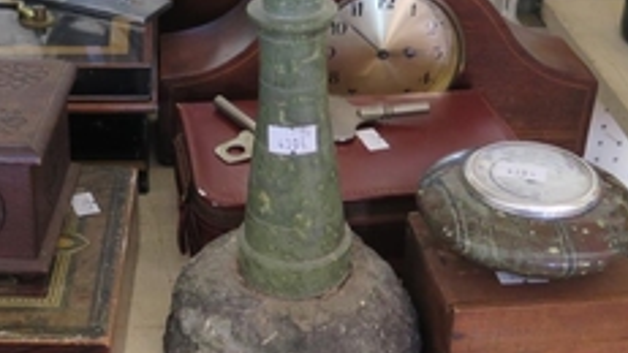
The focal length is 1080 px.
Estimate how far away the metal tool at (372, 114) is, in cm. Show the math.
Edges: (329, 110), (429, 110)
Physical span parallel to the image plane: about 8.2 cm
Span in pixels = 429 - 329 = 100 px
Depth = focal length * physical span / span in pixels = 1080 * 8.2 / 100 = 88.6 cm
